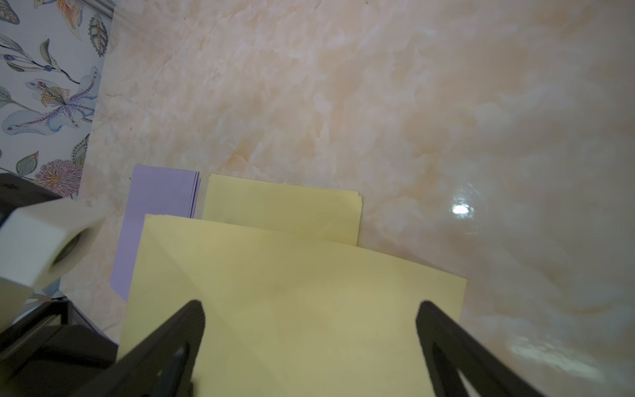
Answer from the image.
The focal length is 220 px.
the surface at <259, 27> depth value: 27.4 centimeters
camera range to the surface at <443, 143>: 15.3 centimeters
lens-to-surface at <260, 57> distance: 26.7 centimeters
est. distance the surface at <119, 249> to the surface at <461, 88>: 52.7 centimeters
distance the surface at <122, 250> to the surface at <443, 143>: 49.6 centimeters
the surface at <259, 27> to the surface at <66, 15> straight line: 67.1 centimeters
